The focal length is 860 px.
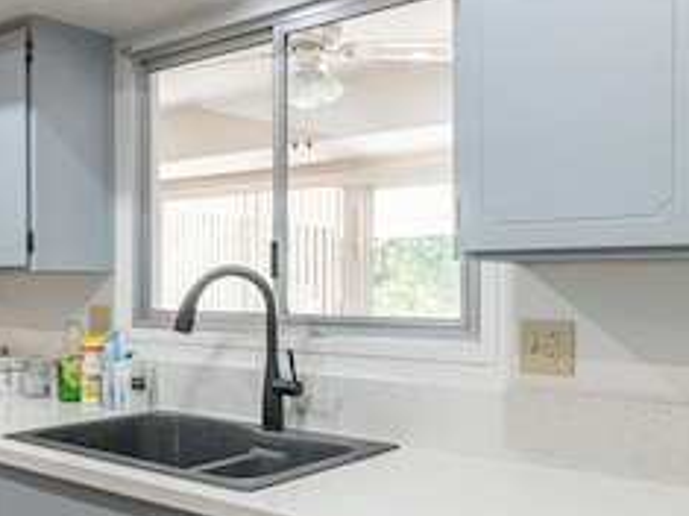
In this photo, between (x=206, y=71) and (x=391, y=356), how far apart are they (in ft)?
3.98

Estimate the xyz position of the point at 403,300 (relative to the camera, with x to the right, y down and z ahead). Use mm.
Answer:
(134, 110, 2222)

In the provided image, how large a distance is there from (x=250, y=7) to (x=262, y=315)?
0.88 metres

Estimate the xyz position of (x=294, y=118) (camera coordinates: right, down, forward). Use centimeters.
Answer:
(-16, -40, 248)

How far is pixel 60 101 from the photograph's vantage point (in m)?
2.60

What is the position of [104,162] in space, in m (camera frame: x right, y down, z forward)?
(-0.80, -0.31, 2.75)

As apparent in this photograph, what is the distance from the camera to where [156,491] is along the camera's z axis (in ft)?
5.26

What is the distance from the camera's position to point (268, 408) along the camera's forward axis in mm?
2155

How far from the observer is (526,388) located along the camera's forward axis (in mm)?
1881

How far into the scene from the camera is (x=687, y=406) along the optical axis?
1699 millimetres

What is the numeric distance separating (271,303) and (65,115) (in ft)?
3.27

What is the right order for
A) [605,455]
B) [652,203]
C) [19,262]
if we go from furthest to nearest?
[19,262], [605,455], [652,203]

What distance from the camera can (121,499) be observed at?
1724 mm

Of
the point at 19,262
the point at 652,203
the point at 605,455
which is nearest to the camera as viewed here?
the point at 652,203

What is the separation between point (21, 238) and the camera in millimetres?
2544

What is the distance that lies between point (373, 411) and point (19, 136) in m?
1.39

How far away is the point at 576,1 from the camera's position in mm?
1538

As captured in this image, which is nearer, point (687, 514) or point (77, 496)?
point (687, 514)

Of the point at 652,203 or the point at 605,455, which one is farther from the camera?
the point at 605,455

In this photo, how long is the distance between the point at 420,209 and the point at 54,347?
1446 millimetres

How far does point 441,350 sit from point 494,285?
0.63ft

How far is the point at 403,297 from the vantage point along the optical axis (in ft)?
7.30
